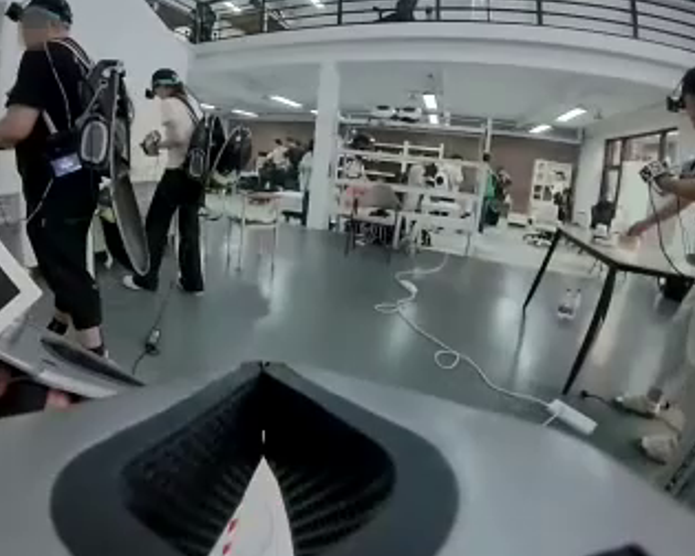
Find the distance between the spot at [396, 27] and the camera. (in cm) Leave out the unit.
386.1
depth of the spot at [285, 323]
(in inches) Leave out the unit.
91.8
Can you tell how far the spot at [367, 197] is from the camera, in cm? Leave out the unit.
424.7
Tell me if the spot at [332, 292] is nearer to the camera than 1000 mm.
No
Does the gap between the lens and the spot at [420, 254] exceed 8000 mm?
No
